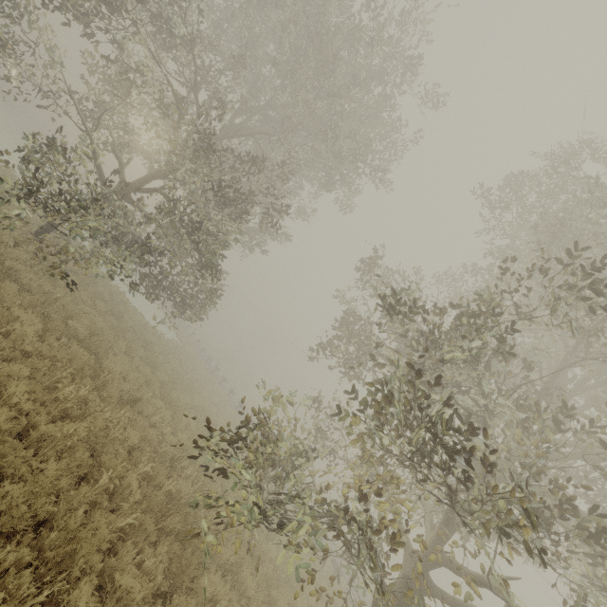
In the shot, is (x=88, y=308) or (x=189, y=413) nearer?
(x=88, y=308)

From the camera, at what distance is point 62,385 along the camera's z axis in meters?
5.97

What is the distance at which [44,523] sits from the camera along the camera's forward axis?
4.41 m

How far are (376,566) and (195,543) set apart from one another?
427 centimetres

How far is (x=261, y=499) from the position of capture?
16.1 ft

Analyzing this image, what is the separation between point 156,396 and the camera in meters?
11.7

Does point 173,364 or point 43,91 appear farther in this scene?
point 173,364

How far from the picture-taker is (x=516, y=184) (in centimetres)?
1195

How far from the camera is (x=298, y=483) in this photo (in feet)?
20.3

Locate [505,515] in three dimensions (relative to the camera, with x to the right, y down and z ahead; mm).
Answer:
(2228, 2333, 3340)

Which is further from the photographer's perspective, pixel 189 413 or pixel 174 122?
pixel 189 413

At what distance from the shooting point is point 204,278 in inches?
413

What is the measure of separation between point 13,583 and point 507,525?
5.67m

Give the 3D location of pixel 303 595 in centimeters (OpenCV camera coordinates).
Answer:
(-2, 995, 1035)

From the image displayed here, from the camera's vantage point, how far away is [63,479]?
488 cm

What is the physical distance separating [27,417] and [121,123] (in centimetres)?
1305

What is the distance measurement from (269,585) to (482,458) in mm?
8422

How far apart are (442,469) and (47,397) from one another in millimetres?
6977

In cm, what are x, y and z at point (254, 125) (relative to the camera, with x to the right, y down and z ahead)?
(-244, -887, 1514)

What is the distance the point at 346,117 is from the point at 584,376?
1284cm

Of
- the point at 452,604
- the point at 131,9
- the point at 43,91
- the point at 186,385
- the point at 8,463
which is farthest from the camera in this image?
the point at 186,385

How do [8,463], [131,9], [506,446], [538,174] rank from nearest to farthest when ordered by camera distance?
1. [8,463]
2. [506,446]
3. [131,9]
4. [538,174]
